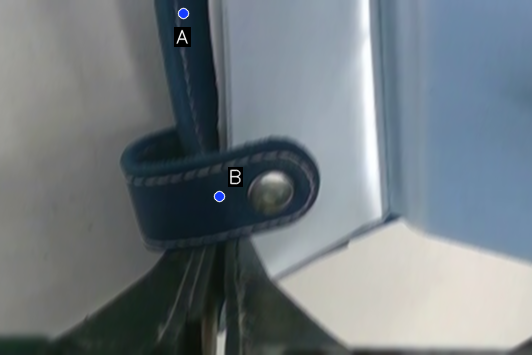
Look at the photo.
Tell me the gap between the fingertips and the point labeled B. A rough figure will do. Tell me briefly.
It measures 0.03 metres.
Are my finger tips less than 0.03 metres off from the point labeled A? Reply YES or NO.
NO
